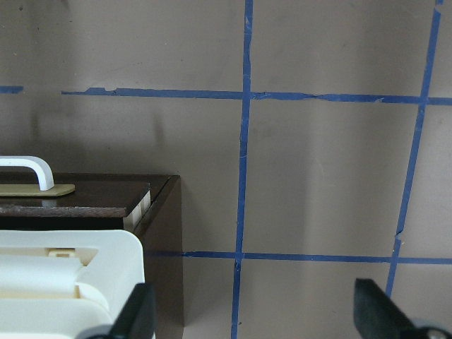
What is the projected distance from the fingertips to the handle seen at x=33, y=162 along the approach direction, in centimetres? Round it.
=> 19 cm in the pointing direction.
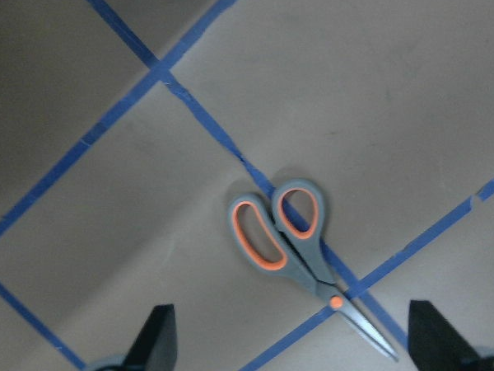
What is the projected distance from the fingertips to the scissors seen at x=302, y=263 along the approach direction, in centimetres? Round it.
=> 15 cm in the pointing direction.
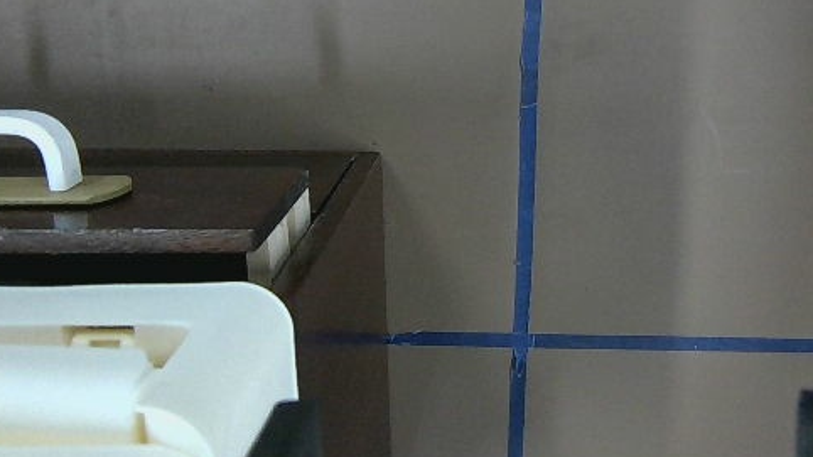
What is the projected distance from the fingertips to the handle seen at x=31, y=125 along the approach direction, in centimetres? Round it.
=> 19 cm in the pointing direction.
